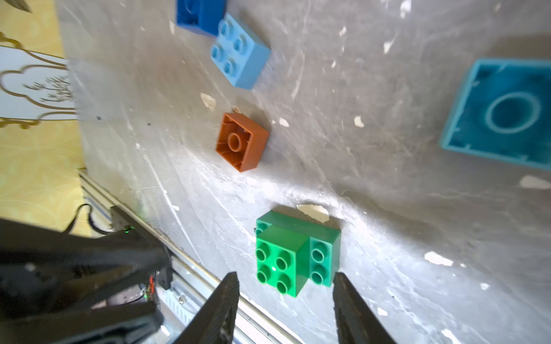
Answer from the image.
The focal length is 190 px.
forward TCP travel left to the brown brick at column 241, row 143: 8 cm
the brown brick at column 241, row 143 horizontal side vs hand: left
